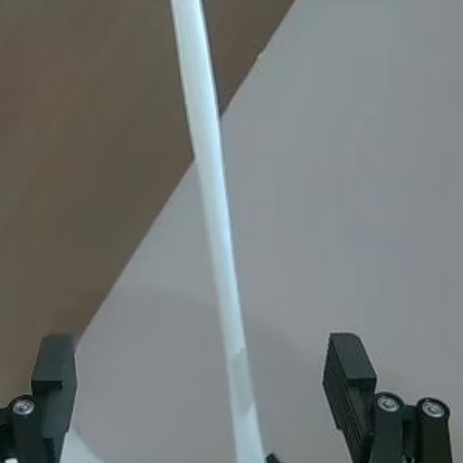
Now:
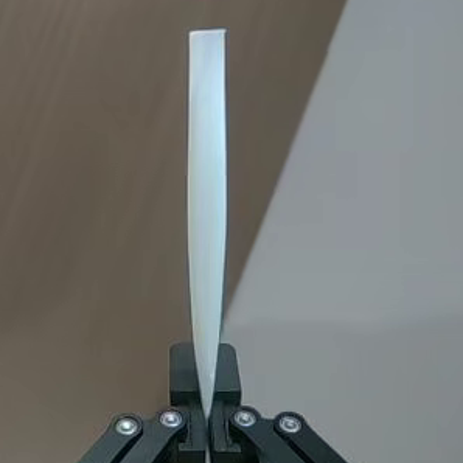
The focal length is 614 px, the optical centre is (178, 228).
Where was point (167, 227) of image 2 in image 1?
[80, 167]
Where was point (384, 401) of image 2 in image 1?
[254, 384]
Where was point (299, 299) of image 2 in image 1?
[193, 273]
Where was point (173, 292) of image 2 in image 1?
[71, 238]
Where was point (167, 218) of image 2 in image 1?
[82, 157]
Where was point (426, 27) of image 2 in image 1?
[365, 37]
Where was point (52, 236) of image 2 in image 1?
out of view
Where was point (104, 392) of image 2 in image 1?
out of view
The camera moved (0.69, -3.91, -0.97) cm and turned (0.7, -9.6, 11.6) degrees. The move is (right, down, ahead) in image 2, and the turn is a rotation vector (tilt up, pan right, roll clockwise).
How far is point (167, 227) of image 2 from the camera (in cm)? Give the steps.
In image 1: (80, 167)
Lens distortion: small
With the camera's turn undone = (80, 167) rotated by (-0.7, 9.6, -11.6) degrees = (174, 186)
Shift in y = 186 − 227 = -41 px
Pixels from centre = 186 − 228 = -42 px
Depth = (focal length × move down − pixels from centre × move ahead) ÷ shift = (614 × (-3.91) − (-42) × (-0.97)) ÷ (-41) = (-2400.74 − 40.74) ÷ (-41) = -2441.48 ÷ (-41) = 59.5 cm
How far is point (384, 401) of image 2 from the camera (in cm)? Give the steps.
In image 1: (254, 384)
Lens distortion: small
With the camera's turn undone = (254, 384) rotated by (-0.7, 9.6, -11.6) degrees = (394, 368)
Shift in y = 368 − 401 = -33 px
Pixels from centre = 368 − 228 = 140 px
Depth = (focal length × move down − pixels from centre × move ahead) ÷ shift = (614 × (-3.91) − 140 × (-0.97)) ÷ (-33) = (-2400.74 − (-135.8)) ÷ (-33) = -2264.94 ÷ (-33) = 68.6 cm
